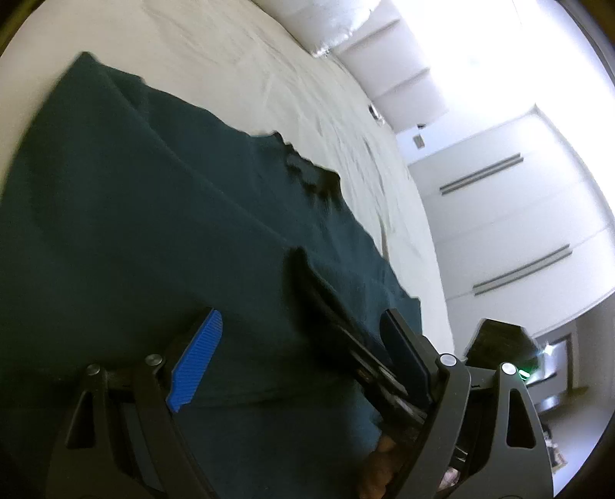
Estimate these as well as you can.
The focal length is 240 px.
Is pixel [341, 200] nearer to the camera than the dark sweater at [161, 214], or the other way round?
Answer:
The dark sweater at [161, 214].
closer to camera: pixel [348, 47] or pixel [201, 241]?
Answer:
Pixel [201, 241].
the camera and pixel [248, 76] less than 120 millimetres apart?
Answer:
No.
how far apart the dark sweater at [161, 214] and pixel [479, 195]
Answer:
2645 millimetres.
Depth reading at pixel [274, 101]?
Answer:
276 millimetres.
What distance separates pixel [203, 75] from the camera?
Answer:
179 millimetres.
How far is pixel [479, 195] from where the picture was taken?
Answer:
1882 millimetres.
